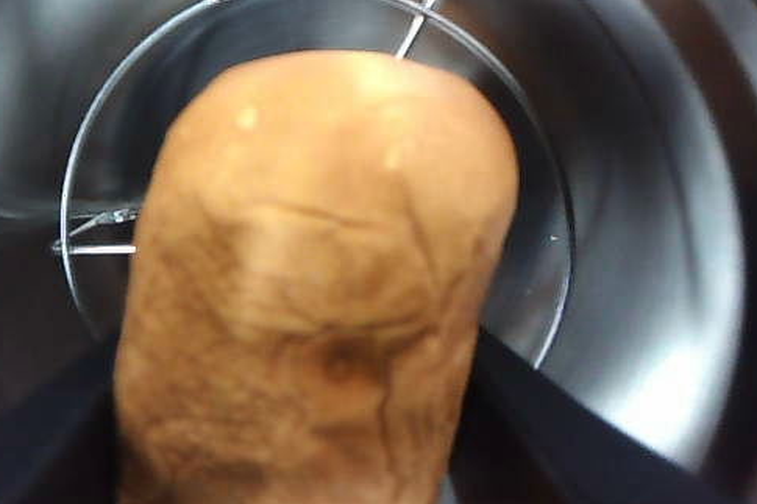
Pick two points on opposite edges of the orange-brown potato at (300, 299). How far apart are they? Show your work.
Physical size: about 4.5 cm
Edge pixels: (129, 274), (477, 326)
Size in pixels = sqrt((477 - 129)^2 + (326 - 274)^2) = 352 px
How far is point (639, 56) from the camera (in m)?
0.115
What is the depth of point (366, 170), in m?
0.080
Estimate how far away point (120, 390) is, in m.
0.091
